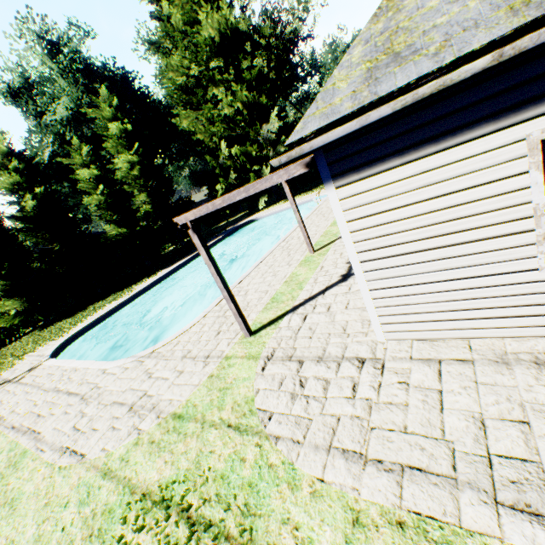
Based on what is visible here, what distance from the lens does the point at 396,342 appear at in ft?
14.7

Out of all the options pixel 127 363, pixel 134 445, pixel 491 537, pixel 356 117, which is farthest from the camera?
pixel 127 363

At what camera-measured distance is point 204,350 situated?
6.92 meters

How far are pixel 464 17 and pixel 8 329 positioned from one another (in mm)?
28258

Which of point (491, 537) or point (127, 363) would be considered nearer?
point (491, 537)

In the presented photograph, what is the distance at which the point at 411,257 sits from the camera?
3.78 metres

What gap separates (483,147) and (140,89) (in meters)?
46.6

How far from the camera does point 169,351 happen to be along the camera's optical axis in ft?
25.4

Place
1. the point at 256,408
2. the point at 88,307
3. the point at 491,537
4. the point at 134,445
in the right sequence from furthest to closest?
the point at 88,307
the point at 134,445
the point at 256,408
the point at 491,537

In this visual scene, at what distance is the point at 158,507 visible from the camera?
3.59 metres

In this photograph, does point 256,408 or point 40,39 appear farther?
point 40,39

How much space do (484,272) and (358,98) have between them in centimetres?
265

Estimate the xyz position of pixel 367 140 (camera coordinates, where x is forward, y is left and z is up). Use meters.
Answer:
(3.33, -1.16, 1.62)

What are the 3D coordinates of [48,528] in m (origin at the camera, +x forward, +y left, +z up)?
(4.02, 3.31, -3.77)

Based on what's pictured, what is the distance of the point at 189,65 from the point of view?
24.4 metres

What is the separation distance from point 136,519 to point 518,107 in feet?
21.1

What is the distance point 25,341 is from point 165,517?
20.7 metres

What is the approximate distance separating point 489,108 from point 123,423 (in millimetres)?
7588

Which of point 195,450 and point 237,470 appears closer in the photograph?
point 237,470

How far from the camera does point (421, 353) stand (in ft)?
13.4

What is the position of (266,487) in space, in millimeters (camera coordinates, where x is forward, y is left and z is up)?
(3264, 76, -2575)

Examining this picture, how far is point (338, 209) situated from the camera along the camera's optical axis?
12.8ft

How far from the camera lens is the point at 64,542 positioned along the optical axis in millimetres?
3697
